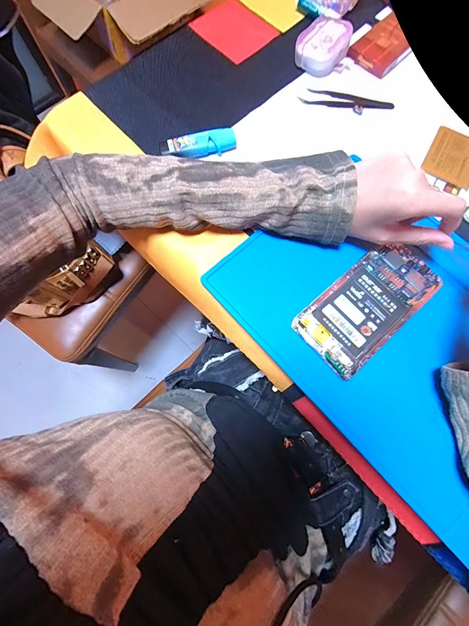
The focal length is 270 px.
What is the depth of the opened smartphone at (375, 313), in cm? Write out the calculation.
Edges: (316, 353), (415, 255)
Real size parallel to the image plane ≈ 13.0 cm
Apparent size = sqrt((415 - 316)^2 + (353 - 255)^2) = 139 px
Distance from the camera = focal length * real size / apparent size = 270 * 13.0 / 139 = 25.3 cm
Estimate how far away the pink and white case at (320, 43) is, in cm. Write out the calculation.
Edges: (323, 16), (323, 77)
Real size parallel to the image plane ≈ 7.5 cm
Apparent size = 77 - 16 = 61 px
Distance from the camera = focal length * real size / apparent size = 270 * 7.5 / 61 = 33.2 cm
